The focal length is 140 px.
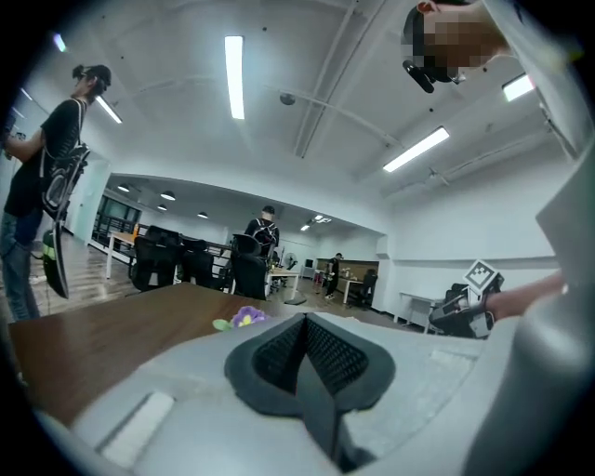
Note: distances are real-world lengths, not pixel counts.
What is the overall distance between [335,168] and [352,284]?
362.5cm

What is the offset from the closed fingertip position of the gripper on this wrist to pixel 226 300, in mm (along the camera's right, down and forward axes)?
(-362, 227, 476)

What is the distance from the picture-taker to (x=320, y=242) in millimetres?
5480

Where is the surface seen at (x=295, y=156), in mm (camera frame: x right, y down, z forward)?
(-144, -1985, 2959)

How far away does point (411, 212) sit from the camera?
9.351ft

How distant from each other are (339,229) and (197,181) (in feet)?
16.404

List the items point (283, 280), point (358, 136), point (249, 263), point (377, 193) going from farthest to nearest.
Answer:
1. point (283, 280)
2. point (377, 193)
3. point (358, 136)
4. point (249, 263)

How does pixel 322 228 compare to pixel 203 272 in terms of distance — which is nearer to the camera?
pixel 203 272

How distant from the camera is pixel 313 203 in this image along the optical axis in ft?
9.807

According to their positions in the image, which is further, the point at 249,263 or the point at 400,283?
the point at 400,283

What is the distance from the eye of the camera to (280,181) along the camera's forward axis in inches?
112.16

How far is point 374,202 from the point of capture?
11.106 feet

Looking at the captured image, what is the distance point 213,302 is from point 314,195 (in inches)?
113.57

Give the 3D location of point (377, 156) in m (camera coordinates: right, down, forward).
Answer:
(1.609, -1.792, 2.459)

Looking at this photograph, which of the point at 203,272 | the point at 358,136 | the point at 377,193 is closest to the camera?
the point at 203,272

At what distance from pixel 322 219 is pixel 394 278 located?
3058 millimetres

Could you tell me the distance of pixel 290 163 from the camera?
9.607 ft

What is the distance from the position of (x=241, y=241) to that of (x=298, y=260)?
4246mm

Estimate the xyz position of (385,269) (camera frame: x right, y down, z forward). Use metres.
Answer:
(2.265, 0.744, 3.408)

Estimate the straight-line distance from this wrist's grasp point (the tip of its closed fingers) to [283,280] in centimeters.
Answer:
521.8

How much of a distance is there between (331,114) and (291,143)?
4.161 feet

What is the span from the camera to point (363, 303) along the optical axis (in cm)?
401.6

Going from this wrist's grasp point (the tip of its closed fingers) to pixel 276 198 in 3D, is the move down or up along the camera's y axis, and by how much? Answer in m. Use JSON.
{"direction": "up", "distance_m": 0.951}

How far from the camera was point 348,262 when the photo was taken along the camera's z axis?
5182 millimetres

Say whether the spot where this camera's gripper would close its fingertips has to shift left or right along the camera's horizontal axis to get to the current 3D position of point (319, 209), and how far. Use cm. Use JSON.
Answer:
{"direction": "right", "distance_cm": 38.7}

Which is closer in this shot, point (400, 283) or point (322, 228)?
point (400, 283)

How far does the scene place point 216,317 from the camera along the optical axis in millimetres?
411
